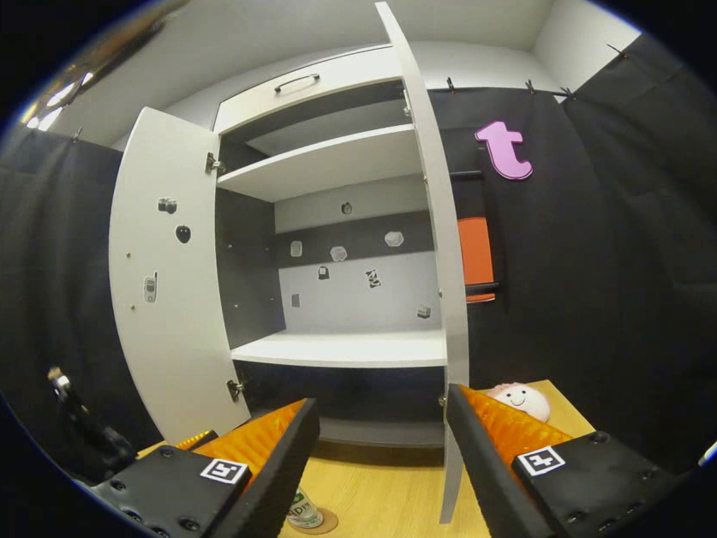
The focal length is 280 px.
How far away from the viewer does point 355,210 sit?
708mm

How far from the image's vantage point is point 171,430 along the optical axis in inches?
12.15

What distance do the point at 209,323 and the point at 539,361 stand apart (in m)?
0.963

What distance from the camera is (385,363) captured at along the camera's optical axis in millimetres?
410

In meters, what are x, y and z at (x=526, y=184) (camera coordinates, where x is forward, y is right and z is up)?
(0.707, 0.523, 0.310)

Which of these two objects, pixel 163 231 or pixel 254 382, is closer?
pixel 163 231

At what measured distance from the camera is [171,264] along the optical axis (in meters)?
0.405

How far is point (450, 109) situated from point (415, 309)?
790mm

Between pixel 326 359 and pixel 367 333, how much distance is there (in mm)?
196

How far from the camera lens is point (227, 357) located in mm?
509

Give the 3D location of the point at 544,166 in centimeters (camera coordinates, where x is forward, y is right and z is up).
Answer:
(68.3, 59.8, 39.0)

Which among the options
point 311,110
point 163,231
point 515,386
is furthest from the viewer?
point 515,386

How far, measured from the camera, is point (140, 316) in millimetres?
323

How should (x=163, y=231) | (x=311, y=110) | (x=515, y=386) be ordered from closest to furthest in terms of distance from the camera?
(x=163, y=231) → (x=311, y=110) → (x=515, y=386)

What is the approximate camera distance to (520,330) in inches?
29.02

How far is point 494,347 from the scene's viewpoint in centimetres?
76.7

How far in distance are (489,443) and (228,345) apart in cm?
56.8

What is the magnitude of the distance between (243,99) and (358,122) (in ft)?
0.976

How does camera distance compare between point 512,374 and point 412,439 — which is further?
point 512,374

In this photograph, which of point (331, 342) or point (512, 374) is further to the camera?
point (512, 374)

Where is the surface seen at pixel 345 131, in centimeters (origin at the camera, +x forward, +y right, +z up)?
(62.2, -3.7, 40.1)

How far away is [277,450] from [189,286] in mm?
461

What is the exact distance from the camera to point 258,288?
66.7 cm
